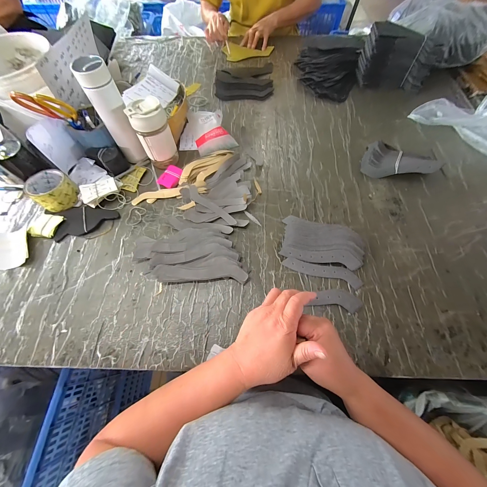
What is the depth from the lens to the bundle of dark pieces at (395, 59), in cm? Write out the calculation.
Edge pixels: (359, 56), (434, 56)
Physical span parallel to the image plane ~ 25.4 cm
Apparent span = 434 - 359 = 75 px
Focal length ~ 210 px
Distance from the camera = focal length * physical span / apparent span = 210 * 25.4 / 75 = 71.1 cm
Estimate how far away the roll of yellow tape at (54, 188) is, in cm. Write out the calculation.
Edge pixels: (23, 190), (78, 190)
Physical span parallel to the image plane ~ 13.6 cm
Apparent span = 78 - 23 = 55 px
Distance from the camera = focal length * physical span / apparent span = 210 * 13.6 / 55 = 51.9 cm
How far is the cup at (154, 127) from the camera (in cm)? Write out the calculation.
Edge pixels: (139, 99), (170, 164)
Physical span parallel to the image plane ~ 18.5 cm
Apparent span = sqrt((170 - 139)**2 + (164 - 99)**2) = 72 px
Distance from the camera = focal length * physical span / apparent span = 210 * 18.5 / 72 = 54.0 cm
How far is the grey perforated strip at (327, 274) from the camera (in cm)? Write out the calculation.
Edge pixels: (284, 259), (362, 282)
Physical span parallel to the image plane ~ 17.8 cm
Apparent span = sqrt((362 - 284)**2 + (282 - 259)**2) = 81 px
Distance from the camera = focal length * physical span / apparent span = 210 * 17.8 / 81 = 46.1 cm
